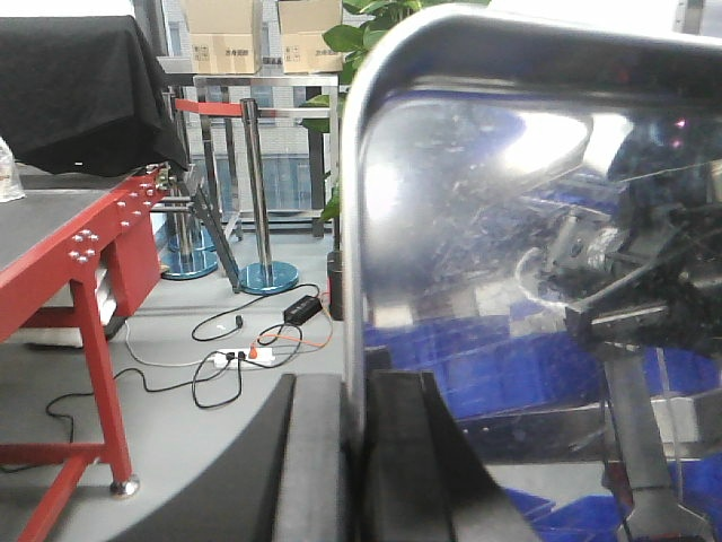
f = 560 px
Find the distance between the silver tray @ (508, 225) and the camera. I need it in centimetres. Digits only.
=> 17.4
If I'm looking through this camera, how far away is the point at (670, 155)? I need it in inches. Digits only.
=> 8.3
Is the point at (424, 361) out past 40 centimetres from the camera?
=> No
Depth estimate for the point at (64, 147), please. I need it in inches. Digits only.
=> 60.7
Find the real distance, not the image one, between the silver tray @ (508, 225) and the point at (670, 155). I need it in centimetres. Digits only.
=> 8.6
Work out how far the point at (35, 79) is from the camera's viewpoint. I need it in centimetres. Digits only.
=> 149.0
